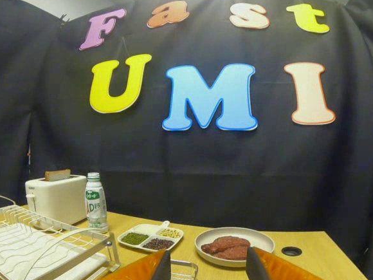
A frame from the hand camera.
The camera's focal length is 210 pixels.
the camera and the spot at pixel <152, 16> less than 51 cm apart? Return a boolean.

false

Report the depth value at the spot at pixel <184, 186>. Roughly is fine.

roughly 68 cm

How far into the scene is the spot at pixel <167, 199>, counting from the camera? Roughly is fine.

roughly 69 cm

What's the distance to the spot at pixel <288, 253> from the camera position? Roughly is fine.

roughly 37 cm

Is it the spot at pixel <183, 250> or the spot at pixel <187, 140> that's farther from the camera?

the spot at pixel <187, 140>

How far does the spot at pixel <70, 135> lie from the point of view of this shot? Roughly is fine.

roughly 82 cm

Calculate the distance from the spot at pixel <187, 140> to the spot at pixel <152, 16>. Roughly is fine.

roughly 70 cm

